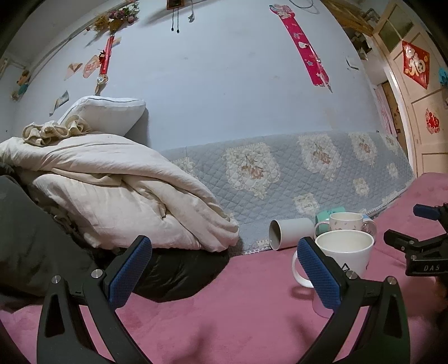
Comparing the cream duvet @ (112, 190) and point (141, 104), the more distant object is point (141, 104).
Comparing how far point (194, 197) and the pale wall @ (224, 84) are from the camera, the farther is the pale wall @ (224, 84).
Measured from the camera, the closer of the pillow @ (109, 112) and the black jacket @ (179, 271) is the black jacket.
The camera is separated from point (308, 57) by 66.8 cm.
